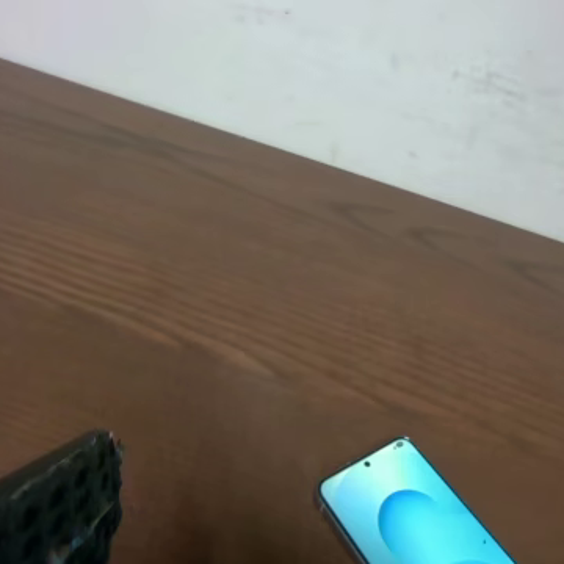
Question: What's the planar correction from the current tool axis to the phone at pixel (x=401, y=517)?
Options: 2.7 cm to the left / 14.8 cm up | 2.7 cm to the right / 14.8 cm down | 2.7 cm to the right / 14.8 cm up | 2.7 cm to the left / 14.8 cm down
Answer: 2.7 cm to the right / 14.8 cm down

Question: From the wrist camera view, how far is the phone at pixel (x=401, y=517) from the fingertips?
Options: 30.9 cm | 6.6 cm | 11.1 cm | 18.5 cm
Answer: 18.5 cm

